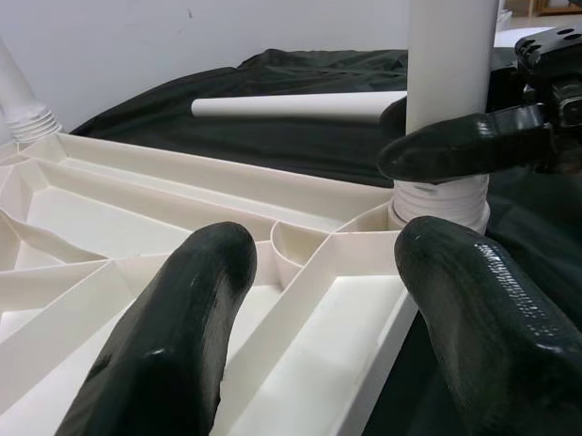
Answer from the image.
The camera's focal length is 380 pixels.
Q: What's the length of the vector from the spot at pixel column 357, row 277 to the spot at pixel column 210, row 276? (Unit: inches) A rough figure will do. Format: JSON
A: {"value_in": 6}
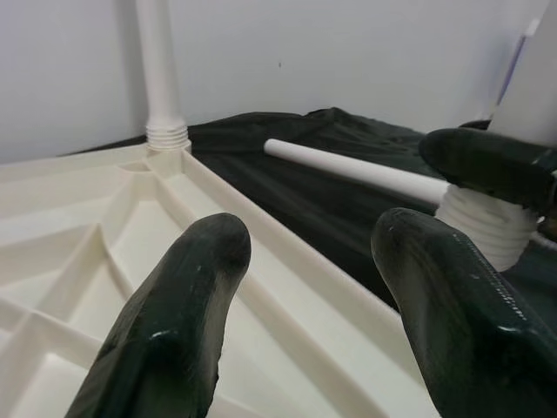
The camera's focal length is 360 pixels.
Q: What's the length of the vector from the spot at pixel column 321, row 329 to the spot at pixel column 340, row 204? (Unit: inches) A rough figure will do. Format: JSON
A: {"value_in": 8}
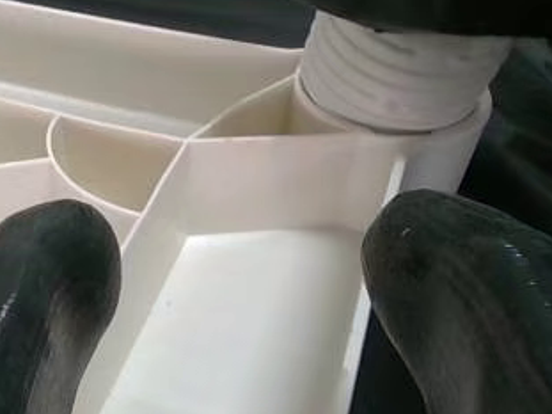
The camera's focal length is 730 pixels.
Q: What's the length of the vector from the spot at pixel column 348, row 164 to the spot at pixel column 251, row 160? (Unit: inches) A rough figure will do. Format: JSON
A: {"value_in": 1}
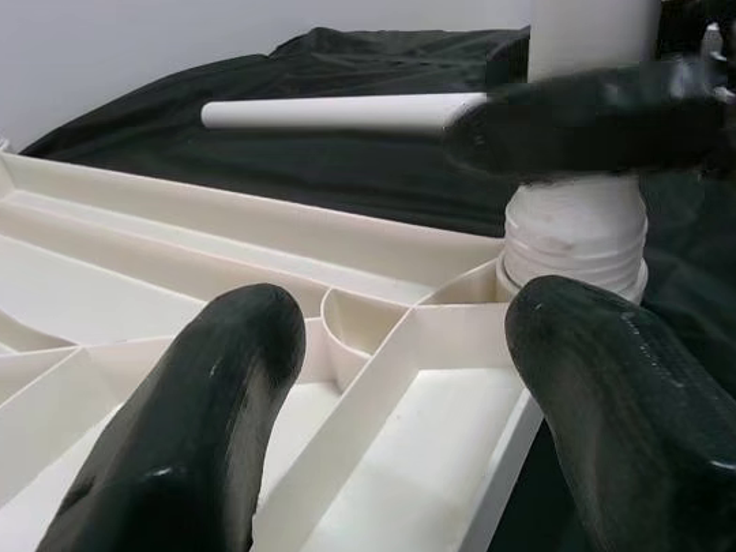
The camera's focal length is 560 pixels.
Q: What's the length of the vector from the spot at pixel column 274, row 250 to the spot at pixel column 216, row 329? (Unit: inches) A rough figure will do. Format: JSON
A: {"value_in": 9}
